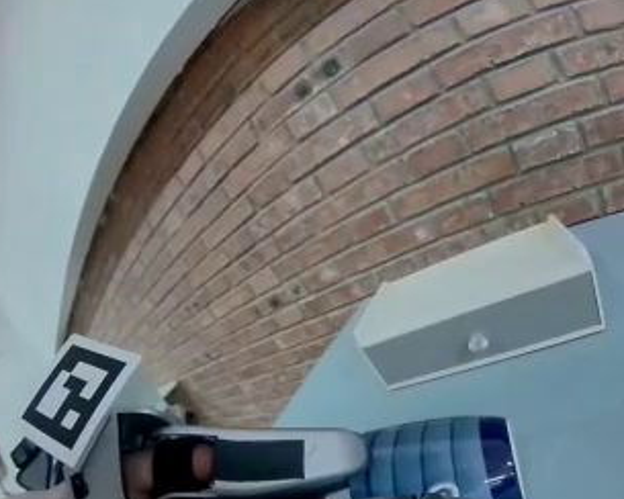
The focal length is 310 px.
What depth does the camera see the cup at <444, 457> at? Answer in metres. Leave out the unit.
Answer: 0.121
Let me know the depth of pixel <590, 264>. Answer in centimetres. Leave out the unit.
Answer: 18.8
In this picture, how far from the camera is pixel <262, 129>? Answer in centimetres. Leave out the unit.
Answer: 70.8
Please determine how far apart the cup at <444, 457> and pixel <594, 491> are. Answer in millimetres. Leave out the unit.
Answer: 103
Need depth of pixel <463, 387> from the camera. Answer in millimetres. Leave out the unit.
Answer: 249
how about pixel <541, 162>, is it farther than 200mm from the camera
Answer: Yes
